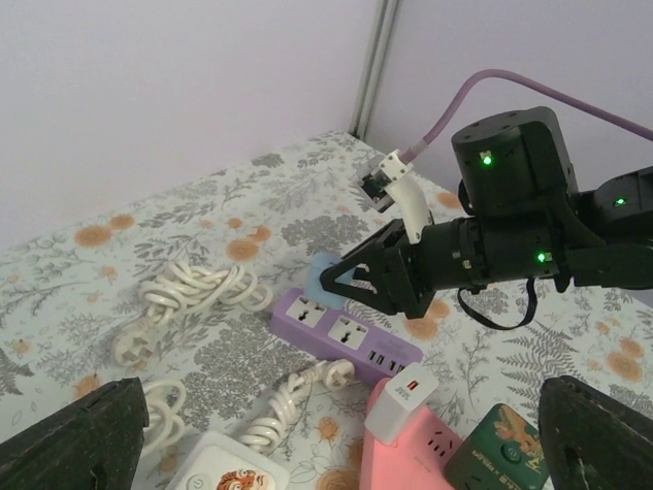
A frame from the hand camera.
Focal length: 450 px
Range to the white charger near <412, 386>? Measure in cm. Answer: It's about 35.9 centimetres away.
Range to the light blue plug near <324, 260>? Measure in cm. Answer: It's about 44.5 centimetres away.
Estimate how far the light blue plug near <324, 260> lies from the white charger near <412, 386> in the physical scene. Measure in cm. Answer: That's roughly 14.9 centimetres.
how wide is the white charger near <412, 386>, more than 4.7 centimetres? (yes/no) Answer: no
